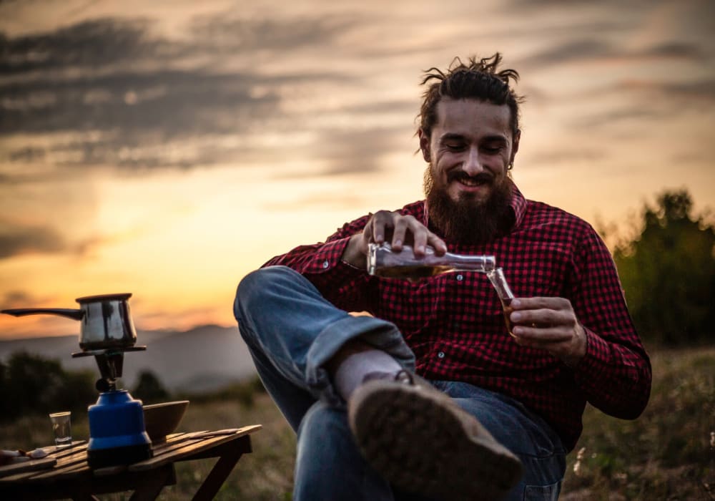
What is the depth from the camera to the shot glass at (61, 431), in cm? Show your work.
Opposite edges: (60, 411), (66, 444)
Real size parallel to the image plane ≈ 13.6 cm
Size in pixels = √((66 − 60)² + (444 − 411)²) = 34 px
Focal length ≈ 780 px
Distance from the camera = focal length × real size ÷ size in pixels = 780 × 13.6 ÷ 34 = 312.0 cm
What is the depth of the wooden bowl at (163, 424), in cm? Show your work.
Opposite edges: (143, 405), (188, 405)
Real size parallel to the image plane ≈ 16.6 cm
Size in pixels = 188 − 143 = 45 px
Distance from the camera = focal length × real size ÷ size in pixels = 780 × 16.6 ÷ 45 = 287.7 cm
